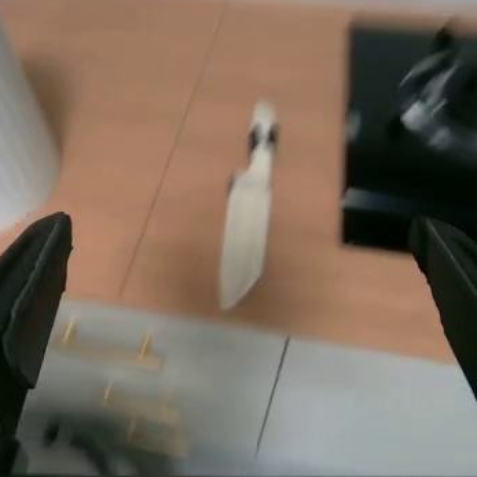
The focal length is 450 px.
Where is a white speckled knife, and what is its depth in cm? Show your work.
Pixel: (245, 241)
Endpoints: (228, 203), (269, 208)
Span in the image = sqrt((269 - 228)^2 + (208 - 203)^2) = 41 px
Real span: about 4.0 cm
Depth = focal length * real span / span in the image = 450 * 4.0 / 41 = 43.9 cm
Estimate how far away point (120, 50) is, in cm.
62.6
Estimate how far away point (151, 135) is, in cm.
52.2
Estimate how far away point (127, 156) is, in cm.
50.3
